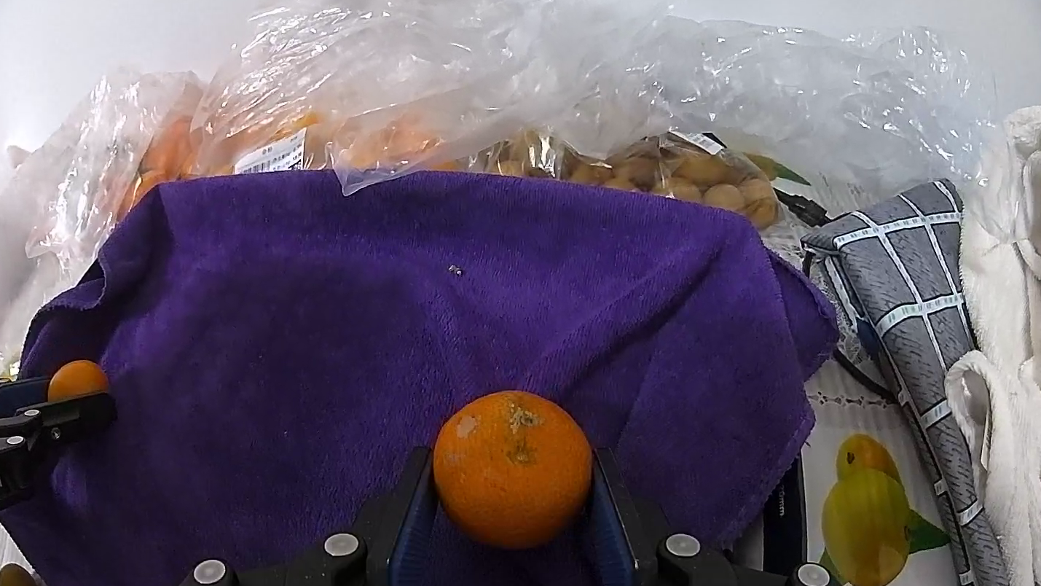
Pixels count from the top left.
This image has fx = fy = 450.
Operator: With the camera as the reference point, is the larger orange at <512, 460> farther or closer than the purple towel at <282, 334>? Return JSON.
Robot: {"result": "closer"}
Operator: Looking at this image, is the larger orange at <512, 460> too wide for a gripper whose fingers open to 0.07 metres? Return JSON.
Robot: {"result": false}
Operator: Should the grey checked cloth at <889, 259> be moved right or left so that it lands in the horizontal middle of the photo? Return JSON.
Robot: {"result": "left"}
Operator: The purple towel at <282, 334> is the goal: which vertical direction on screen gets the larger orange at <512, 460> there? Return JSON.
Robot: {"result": "up"}
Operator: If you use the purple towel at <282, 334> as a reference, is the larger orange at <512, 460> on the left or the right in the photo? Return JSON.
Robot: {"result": "right"}
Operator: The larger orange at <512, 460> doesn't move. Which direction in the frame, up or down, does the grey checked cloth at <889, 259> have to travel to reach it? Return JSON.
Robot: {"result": "down"}
